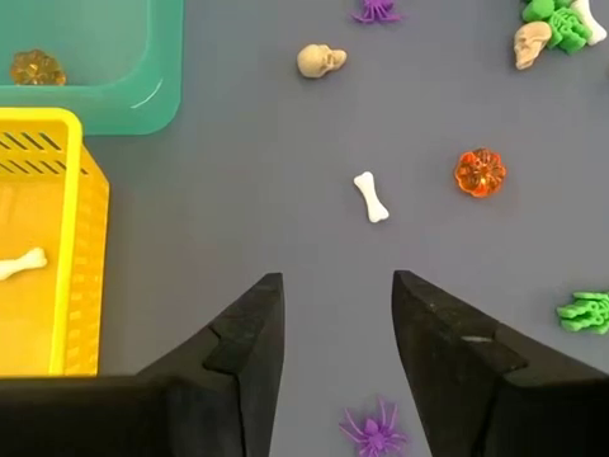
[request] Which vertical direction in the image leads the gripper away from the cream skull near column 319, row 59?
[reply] Down
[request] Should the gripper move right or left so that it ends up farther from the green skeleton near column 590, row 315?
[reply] Left
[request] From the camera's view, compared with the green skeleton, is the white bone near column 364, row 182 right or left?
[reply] Left
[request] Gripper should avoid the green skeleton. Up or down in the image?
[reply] Up
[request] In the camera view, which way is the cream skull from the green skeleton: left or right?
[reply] Left
